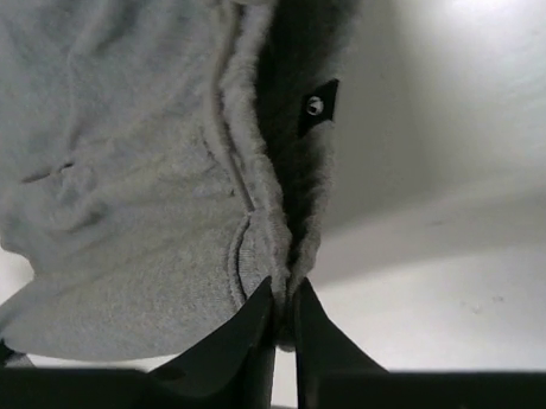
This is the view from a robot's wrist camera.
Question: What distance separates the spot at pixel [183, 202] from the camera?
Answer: 294 mm

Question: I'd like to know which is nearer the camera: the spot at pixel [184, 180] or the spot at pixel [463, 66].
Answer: The spot at pixel [463, 66]

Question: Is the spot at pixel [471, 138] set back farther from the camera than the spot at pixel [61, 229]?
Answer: No

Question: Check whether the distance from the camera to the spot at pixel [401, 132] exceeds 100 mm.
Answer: Yes

